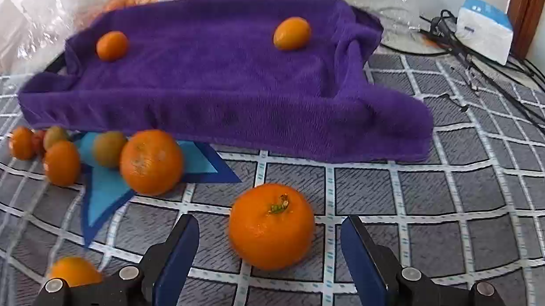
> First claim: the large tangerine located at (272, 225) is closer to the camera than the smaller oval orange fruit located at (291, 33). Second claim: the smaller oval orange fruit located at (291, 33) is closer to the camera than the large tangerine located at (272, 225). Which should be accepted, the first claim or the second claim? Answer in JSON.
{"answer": "the first claim"}
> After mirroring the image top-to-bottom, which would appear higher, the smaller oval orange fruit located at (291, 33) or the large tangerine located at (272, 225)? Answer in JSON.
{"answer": "the large tangerine"}
